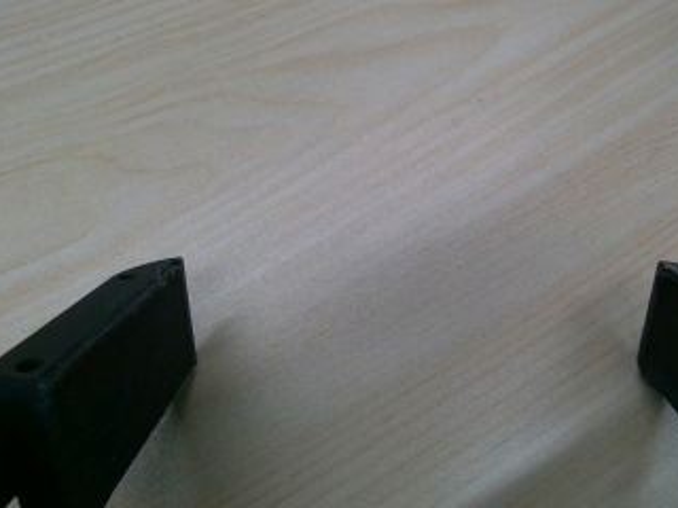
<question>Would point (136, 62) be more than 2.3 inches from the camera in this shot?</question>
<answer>yes</answer>
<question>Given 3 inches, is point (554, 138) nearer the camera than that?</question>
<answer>no</answer>
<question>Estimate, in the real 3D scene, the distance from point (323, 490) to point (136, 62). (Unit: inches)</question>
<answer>5.1</answer>
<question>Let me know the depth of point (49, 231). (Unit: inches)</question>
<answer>4.7</answer>
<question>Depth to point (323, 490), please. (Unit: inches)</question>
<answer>3.5</answer>
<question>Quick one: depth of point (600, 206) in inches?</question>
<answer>4.3</answer>
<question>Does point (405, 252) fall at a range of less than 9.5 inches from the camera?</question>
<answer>yes</answer>
